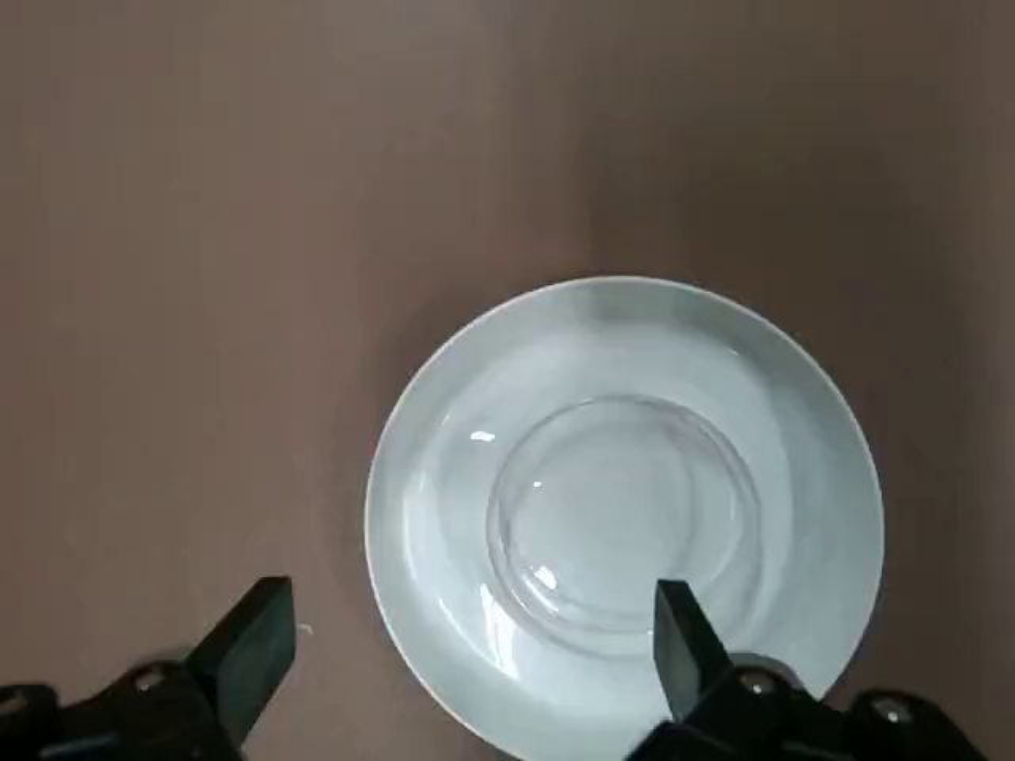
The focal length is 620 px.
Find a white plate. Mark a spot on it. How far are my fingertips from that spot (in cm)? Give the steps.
Where the fingertips would meet: at (477, 588), depth ≈ 15.6 cm
White plate: at (614, 435), depth ≈ 23.4 cm
Ahead = object depth − fingertip depth = 23.4 − 15.6 = 7.8 cm
Right of the fingertips ≈ 4.8 cm
Down from the fingertips ≈ -3.3 cm
Total distance = √(ahead² + right² + down²) = √(7.8² + 4.8² + (-3.3)²) = 9.7 cm
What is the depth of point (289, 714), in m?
0.257
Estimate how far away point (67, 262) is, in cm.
25.8
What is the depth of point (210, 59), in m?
0.249
